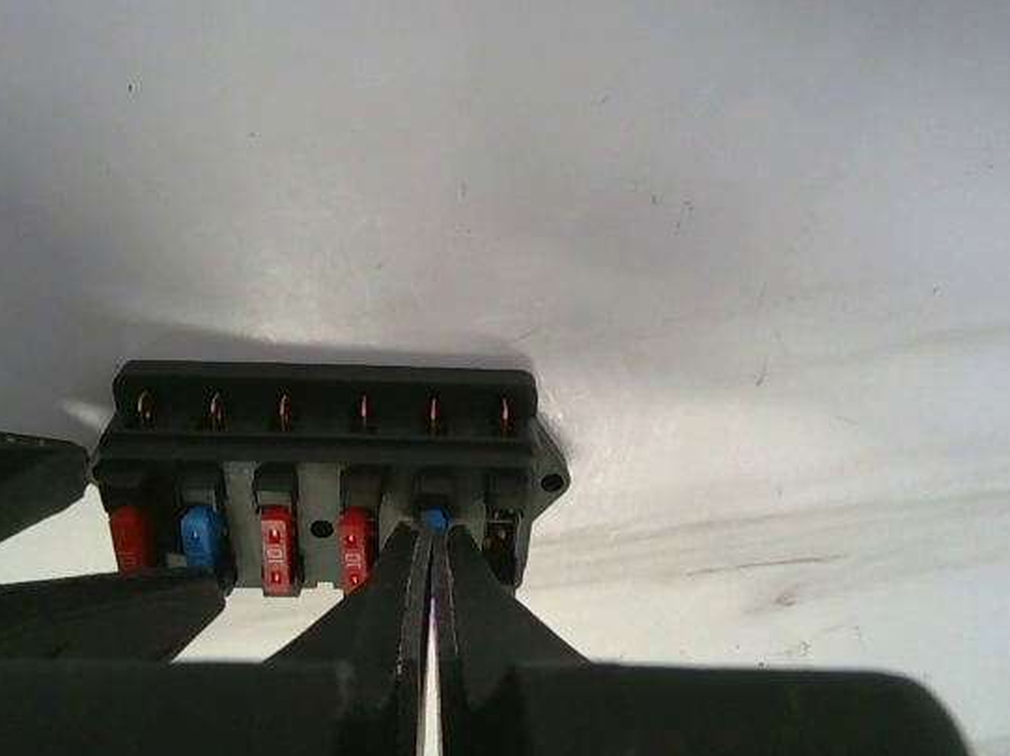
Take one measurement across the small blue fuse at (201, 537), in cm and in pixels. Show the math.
Actual size ≈ 1.3 cm
Edges: (201, 506), (201, 570)
Size in pixels = 570 − 506 = 64 px
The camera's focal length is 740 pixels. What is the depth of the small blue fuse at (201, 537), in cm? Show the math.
Depth = focal length × actual size / size in pixels = 740 × 1.3 / 64 = 15.0 cm
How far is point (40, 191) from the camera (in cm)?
14.5
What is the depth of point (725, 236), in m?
0.15
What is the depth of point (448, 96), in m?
0.14
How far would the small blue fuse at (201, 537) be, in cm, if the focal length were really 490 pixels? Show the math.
Depth = focal length × actual size / size in pixels = 490 × 1.3 / 64 = 10.0 cm
